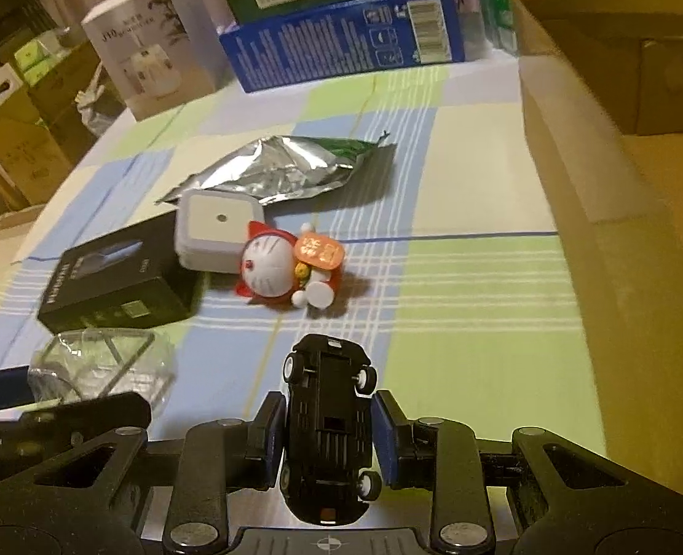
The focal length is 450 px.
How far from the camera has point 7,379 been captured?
0.168 m

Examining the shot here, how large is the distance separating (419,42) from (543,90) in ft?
0.870

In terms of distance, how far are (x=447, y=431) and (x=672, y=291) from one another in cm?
7.5

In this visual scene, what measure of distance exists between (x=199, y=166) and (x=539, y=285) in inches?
13.76

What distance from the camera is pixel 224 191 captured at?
1.147ft

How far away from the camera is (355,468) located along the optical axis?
11.7 cm

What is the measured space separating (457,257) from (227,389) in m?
0.163

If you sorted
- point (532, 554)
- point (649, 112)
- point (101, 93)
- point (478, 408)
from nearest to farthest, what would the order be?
point (532, 554) < point (478, 408) < point (649, 112) < point (101, 93)

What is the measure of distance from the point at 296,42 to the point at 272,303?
13.22 inches

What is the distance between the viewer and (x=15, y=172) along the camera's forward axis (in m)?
1.080

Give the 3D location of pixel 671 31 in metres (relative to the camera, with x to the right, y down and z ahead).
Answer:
(0.242, -0.181, 0.235)

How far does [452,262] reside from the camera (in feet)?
0.930

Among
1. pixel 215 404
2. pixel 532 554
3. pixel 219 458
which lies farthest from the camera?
pixel 215 404

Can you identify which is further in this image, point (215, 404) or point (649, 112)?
point (649, 112)

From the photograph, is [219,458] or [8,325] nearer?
[219,458]

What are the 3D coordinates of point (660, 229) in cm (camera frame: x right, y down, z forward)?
(8.9, -1.4, 10.6)

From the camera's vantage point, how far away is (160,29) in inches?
19.56

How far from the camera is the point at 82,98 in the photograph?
3.360 ft

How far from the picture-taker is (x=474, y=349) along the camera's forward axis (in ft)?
0.785

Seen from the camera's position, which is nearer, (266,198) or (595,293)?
(595,293)

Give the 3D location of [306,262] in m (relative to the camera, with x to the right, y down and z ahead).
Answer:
(-0.021, -0.009, 0.272)

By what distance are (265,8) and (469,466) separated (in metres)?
0.512

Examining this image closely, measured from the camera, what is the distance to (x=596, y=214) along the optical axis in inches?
6.79
